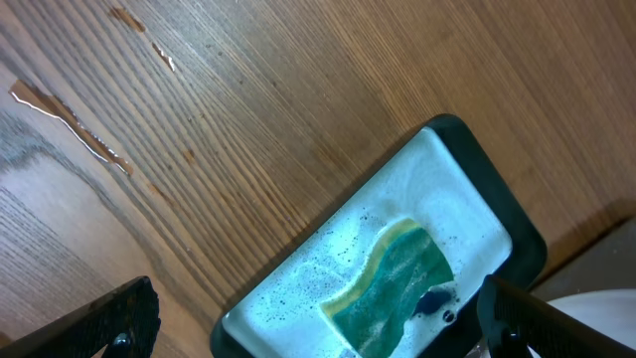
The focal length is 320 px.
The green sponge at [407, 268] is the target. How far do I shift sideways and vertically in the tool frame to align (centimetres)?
It's 7.6 centimetres right and 11.5 centimetres down in the gripper's frame.
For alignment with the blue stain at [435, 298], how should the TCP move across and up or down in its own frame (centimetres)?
The in-plane displacement from the gripper axis to the blue stain at [435, 298] amounts to 11.2 centimetres right and 16.5 centimetres down.
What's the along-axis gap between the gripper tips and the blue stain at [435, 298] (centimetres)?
Looks like 15.6 centimetres.
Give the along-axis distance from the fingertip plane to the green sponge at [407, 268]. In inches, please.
Approx. 5.6 inches.
